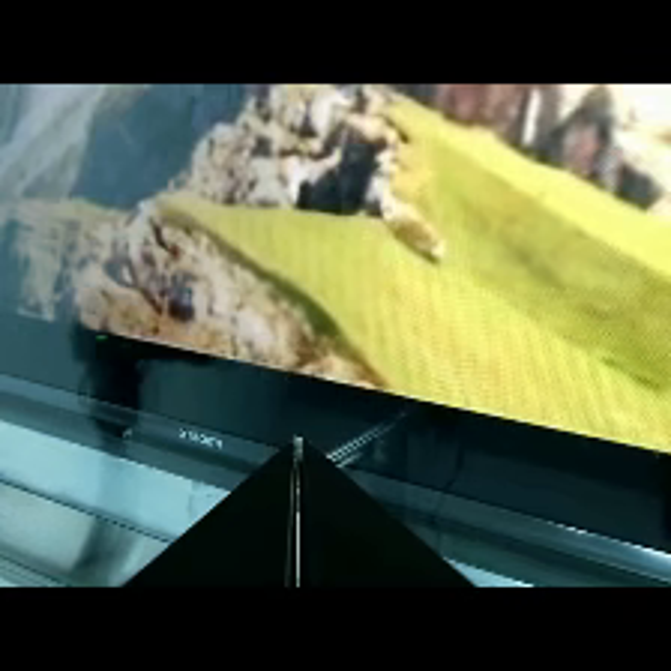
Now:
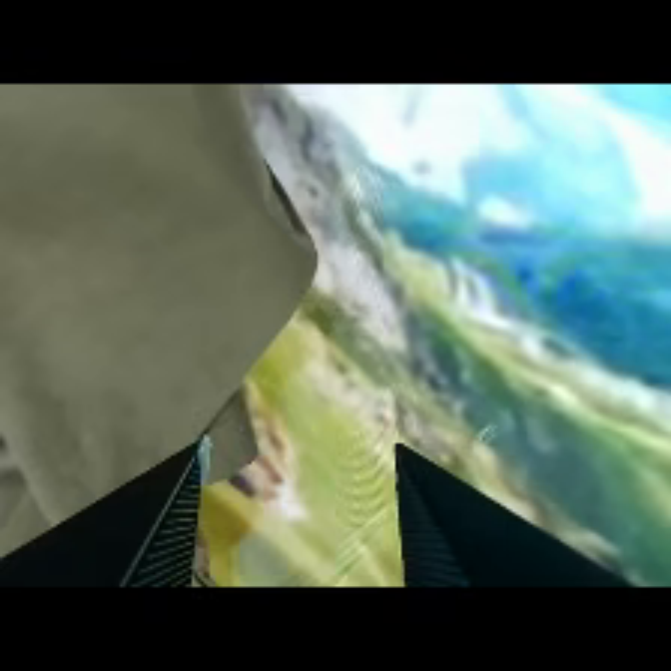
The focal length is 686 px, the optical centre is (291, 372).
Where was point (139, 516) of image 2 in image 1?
on the gripper
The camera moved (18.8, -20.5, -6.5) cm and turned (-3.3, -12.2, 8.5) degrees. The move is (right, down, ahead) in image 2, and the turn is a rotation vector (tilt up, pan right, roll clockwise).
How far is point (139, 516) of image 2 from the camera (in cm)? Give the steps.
Match in image 1: it moves with the camera, so can't triangulate
Depth ≈ 8.2 cm
